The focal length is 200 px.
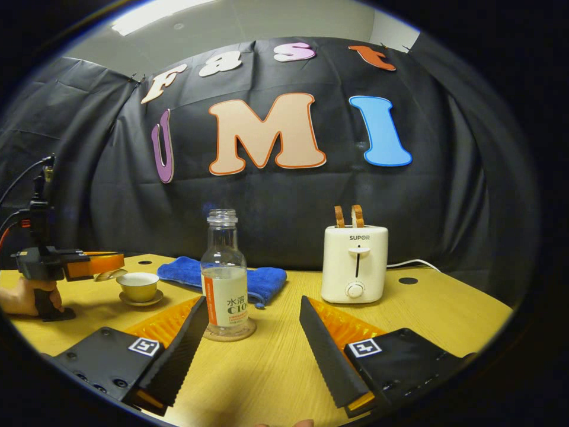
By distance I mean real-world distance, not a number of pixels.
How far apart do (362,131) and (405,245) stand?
43.2 cm

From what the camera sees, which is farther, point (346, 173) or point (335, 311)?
point (346, 173)

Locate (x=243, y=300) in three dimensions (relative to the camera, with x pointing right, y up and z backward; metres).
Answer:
(-0.055, -0.141, -0.239)

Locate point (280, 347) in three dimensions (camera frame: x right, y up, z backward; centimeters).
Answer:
(0.3, -21.5, -20.7)

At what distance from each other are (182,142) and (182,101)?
0.864 ft

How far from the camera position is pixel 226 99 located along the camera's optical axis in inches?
23.42

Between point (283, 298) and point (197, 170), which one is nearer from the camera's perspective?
point (283, 298)

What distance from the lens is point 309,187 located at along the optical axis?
0.568m

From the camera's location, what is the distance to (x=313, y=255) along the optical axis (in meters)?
0.593

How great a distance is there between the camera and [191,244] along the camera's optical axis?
664 mm

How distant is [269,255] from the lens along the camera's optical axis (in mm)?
617

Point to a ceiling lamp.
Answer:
(164, 10)

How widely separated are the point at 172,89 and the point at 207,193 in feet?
2.304

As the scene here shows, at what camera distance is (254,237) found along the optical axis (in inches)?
24.27

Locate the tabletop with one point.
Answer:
(271,367)

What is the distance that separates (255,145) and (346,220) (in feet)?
1.298

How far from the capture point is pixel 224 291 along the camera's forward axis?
0.220 meters

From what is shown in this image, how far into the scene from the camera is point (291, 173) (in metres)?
0.573

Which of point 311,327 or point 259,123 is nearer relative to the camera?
point 311,327
